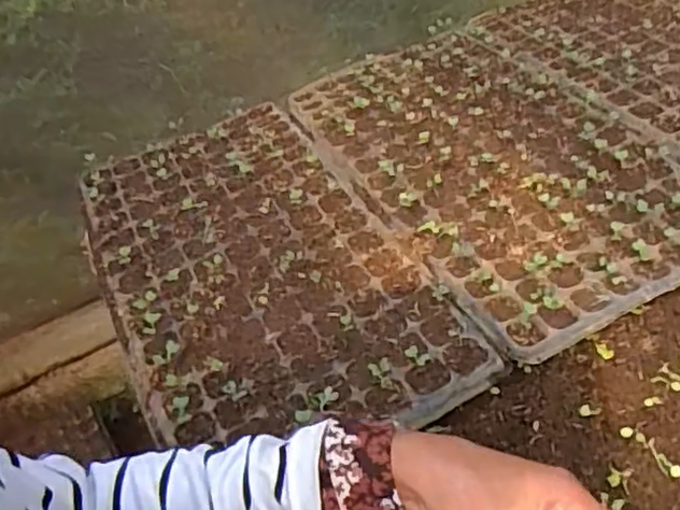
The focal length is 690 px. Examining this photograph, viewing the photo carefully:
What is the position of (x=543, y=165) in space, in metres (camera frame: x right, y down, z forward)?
(0.217, -0.096, 0.723)

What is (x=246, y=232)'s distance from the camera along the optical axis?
0.730 m

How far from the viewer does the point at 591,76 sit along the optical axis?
812 mm

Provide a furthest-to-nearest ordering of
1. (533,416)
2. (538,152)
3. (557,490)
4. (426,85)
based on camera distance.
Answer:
(426,85) → (538,152) → (533,416) → (557,490)

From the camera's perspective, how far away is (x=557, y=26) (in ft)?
3.004

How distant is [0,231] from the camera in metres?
1.531

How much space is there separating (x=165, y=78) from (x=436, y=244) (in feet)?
6.424

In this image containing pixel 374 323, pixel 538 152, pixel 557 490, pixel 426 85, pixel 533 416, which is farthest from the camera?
pixel 426 85

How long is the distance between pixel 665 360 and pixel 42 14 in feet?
8.003

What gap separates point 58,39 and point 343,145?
1.950 metres

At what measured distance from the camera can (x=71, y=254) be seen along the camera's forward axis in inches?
59.01

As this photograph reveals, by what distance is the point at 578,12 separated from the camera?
941mm

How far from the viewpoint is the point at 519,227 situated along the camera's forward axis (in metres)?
0.660

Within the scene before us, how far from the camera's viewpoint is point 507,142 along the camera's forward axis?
74.9cm

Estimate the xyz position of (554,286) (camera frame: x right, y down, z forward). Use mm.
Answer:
(187, 28, 590)

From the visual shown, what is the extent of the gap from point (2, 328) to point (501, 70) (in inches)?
49.63

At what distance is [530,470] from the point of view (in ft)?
1.123

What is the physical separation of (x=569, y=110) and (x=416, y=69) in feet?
0.751

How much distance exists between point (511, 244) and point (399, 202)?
14.0 cm

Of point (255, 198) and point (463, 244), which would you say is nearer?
point (463, 244)

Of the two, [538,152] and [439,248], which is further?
[538,152]

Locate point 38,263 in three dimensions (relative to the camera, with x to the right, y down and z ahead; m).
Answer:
(-0.639, 0.017, 1.498)

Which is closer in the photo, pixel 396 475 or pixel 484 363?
pixel 396 475
